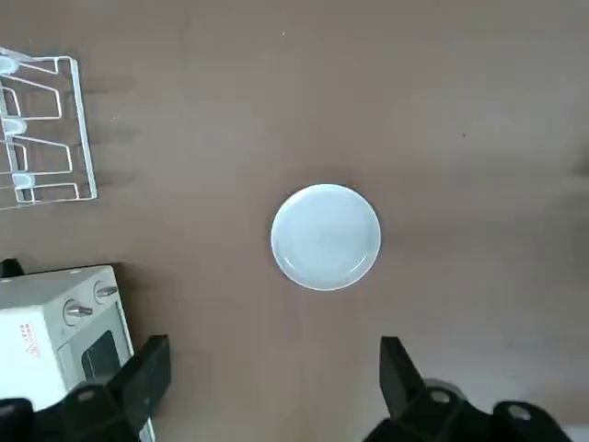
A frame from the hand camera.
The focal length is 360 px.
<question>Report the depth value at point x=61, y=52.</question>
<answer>Close to 22.6in.</answer>
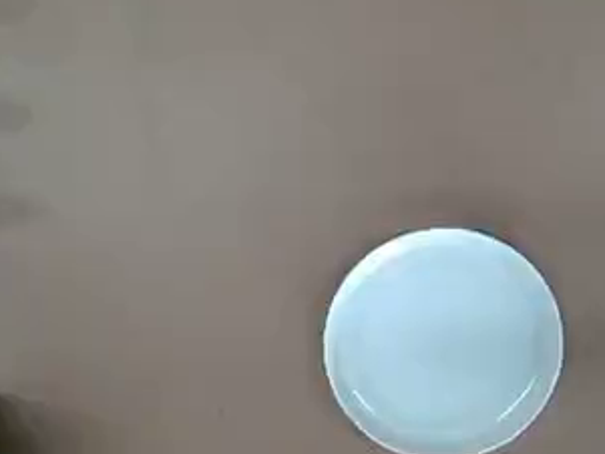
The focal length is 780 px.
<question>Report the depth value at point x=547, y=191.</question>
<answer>Close to 23.4in.</answer>
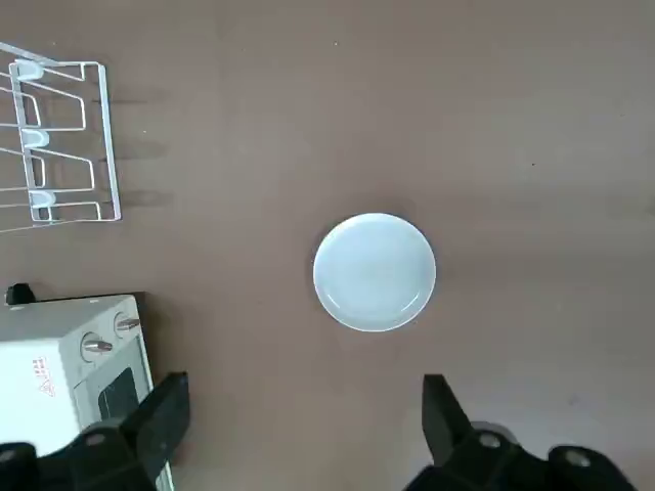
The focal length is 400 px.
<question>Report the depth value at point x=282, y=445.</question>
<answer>Close to 26.9in.</answer>
